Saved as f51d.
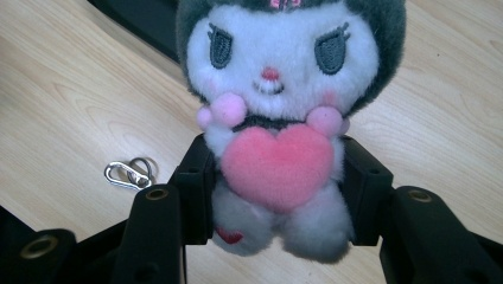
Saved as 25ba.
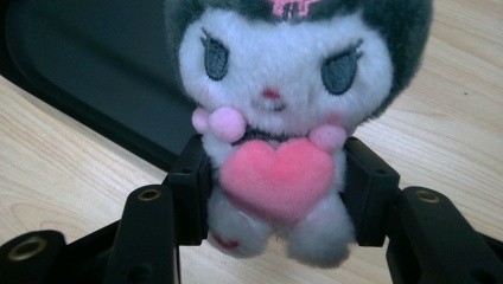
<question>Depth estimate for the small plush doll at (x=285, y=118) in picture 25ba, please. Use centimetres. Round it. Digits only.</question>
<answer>7</answer>
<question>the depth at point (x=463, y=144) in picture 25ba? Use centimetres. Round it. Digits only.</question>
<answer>19</answer>
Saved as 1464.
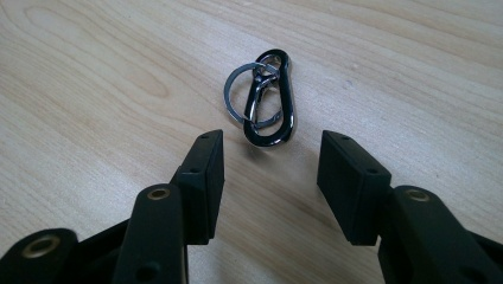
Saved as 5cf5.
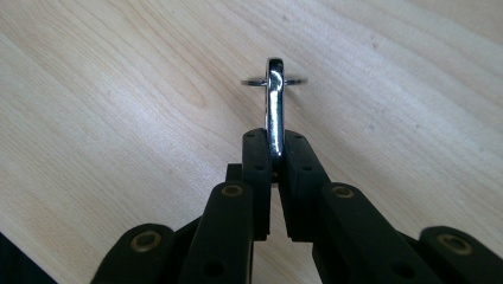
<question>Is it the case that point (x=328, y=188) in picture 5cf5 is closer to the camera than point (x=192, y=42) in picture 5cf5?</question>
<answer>Yes.</answer>
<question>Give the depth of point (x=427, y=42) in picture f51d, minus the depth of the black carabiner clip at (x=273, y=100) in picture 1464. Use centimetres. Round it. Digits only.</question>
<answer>14</answer>
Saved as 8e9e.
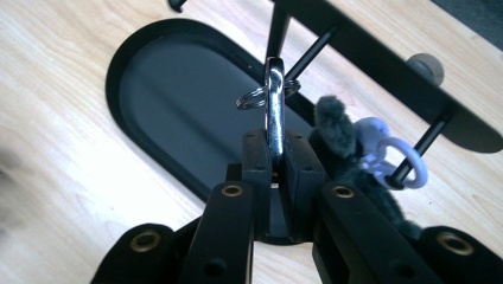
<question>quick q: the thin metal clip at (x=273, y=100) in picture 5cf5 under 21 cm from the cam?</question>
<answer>Yes.</answer>
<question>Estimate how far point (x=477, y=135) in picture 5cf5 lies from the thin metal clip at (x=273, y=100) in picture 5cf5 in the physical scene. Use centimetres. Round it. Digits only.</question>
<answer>11</answer>
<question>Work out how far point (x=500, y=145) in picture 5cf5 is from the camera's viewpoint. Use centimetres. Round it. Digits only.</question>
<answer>13</answer>
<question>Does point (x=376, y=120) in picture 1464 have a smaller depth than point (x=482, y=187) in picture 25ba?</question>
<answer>Yes.</answer>
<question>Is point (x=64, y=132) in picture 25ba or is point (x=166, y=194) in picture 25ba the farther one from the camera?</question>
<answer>point (x=64, y=132) in picture 25ba</answer>
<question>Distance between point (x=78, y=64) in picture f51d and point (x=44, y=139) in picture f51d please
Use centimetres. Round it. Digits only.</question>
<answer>9</answer>
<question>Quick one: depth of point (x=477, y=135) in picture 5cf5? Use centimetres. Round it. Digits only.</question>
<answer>13</answer>
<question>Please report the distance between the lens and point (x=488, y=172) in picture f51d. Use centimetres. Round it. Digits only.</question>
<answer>25</answer>
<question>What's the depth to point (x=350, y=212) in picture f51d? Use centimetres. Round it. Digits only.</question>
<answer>8</answer>
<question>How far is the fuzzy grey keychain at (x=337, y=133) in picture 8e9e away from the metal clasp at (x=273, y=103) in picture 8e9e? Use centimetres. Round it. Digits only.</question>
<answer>6</answer>
